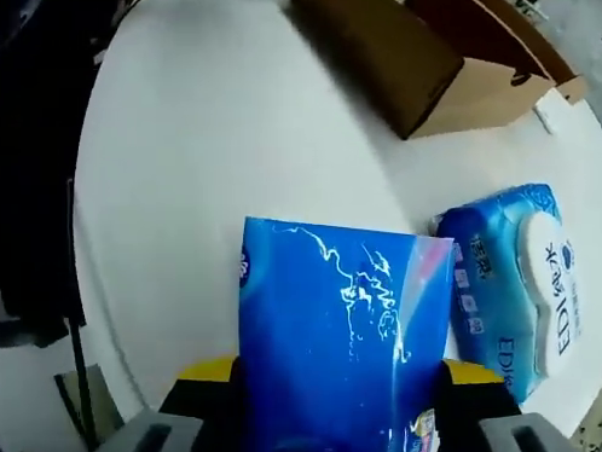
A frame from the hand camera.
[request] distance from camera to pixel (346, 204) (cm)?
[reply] 16.6
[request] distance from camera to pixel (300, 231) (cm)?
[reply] 9.4
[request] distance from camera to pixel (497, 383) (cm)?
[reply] 6.0
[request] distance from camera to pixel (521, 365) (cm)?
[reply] 9.3
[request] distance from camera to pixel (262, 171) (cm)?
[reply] 16.9
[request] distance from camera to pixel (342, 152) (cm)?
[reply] 17.7
